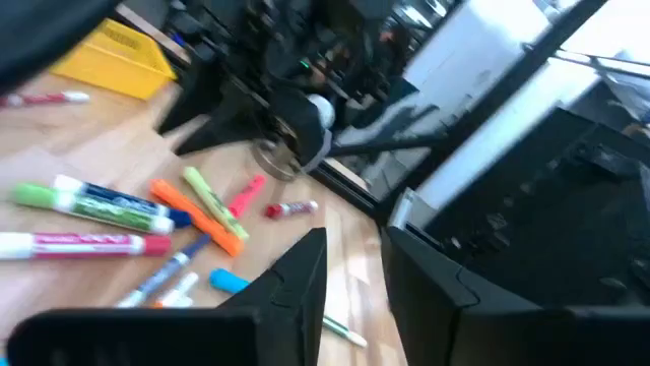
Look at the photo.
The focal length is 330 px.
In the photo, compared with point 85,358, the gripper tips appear higher.
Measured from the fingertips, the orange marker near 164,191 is 32 cm away.
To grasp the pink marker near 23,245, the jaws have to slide left.
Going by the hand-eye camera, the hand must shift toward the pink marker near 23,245 down.
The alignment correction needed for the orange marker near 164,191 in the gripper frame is 19 cm to the left and 7 cm down.
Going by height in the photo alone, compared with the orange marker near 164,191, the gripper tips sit lower.
